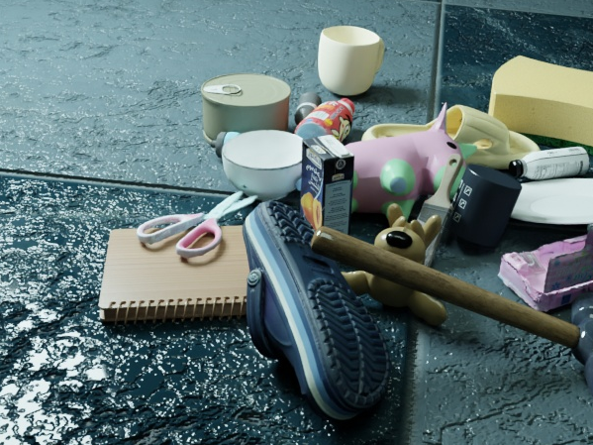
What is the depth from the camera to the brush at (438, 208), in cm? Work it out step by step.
Opposite edges: (450, 161), (425, 264)
Physical size across the view ≈ 12.5 cm
Size in pixels = √((450 - 425)² + (264 - 161)²) = 106 px
Focal length ≈ 910 px
Distance from the camera = focal length · physical size / size in pixels = 910 · 12.5 / 106 = 107.3 cm
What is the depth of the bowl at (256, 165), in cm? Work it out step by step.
Opposite edges: (221, 157), (302, 157)
Physical size across the view ≈ 10.5 cm
Size in pixels = 302 - 221 = 81 px
Distance from the camera = focal length · physical size / size in pixels = 910 · 10.5 / 81 = 118.0 cm
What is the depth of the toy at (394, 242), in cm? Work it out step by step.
Opposite edges: (391, 204), (438, 326)
Physical size across the view ≈ 14.0 cm
Size in pixels = √((438 - 391)² + (326 - 204)²) = 131 px
Distance from the camera = focal length · physical size / size in pixels = 910 · 14.0 / 131 = 97.3 cm
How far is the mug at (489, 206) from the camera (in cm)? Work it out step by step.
Opposite edges: (496, 169), (468, 245)
Physical size across the view ≈ 9.9 cm
Size in pixels = √((496 - 468)² + (245 - 169)²) = 81 px
Distance from the camera = focal length · physical size / size in pixels = 910 · 9.9 / 81 = 111.2 cm
